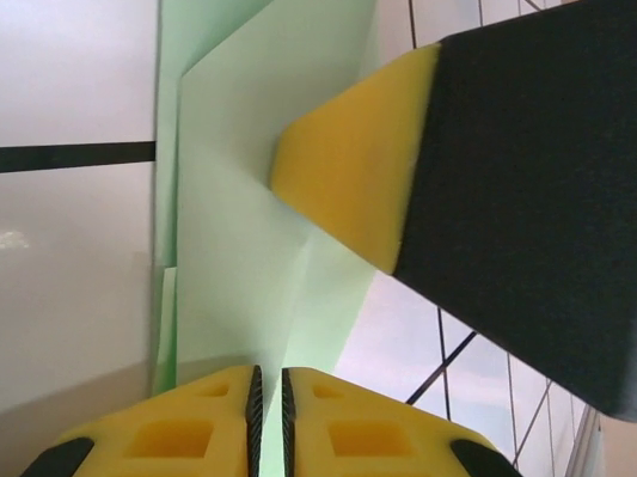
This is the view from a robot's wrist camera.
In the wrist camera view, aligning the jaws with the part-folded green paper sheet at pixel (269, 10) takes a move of 0.00 meters left and 0.07 meters up.
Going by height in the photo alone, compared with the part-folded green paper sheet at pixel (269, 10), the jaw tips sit lower.
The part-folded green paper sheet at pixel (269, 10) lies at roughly 0.12 meters from the camera.
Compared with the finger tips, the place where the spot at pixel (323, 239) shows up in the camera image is higher.
